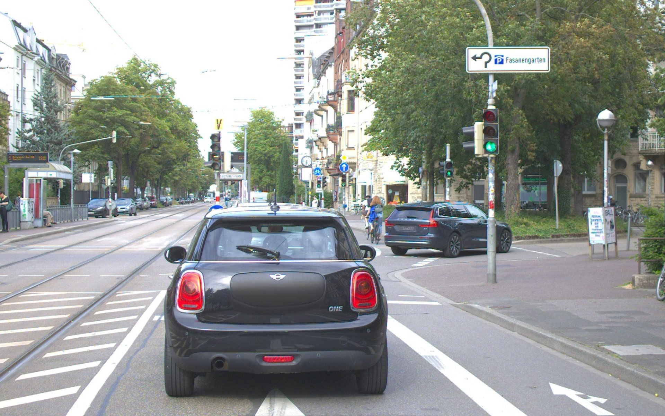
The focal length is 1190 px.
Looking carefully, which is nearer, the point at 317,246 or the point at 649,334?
the point at 317,246

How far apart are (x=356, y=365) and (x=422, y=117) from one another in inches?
1521

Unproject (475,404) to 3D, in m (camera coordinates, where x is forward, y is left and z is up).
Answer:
(8.88, -1.08, -1.49)

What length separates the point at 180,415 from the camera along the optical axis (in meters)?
8.46

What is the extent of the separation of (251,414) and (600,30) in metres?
34.0

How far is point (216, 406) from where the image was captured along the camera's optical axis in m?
8.77

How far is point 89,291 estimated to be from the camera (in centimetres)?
1956

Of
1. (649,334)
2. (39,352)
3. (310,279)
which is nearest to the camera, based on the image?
(310,279)

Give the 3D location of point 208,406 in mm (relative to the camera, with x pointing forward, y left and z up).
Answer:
(8798, 903, -1489)

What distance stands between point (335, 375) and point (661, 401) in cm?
274

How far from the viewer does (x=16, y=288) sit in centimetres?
1986

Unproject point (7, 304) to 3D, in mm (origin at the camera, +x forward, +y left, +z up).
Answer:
(17211, 4680, -1453)

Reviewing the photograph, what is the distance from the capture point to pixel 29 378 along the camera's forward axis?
33.6 ft

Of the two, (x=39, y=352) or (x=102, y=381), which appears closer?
(x=102, y=381)

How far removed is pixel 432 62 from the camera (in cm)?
4067

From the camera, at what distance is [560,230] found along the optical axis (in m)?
41.6

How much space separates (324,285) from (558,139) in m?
41.1

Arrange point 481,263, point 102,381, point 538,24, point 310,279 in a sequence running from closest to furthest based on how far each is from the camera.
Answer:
point 310,279 < point 102,381 < point 481,263 < point 538,24

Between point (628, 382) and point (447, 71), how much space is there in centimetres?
3409

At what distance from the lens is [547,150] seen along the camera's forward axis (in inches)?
1760

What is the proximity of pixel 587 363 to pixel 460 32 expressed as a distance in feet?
98.5

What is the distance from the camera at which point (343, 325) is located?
8.39 m
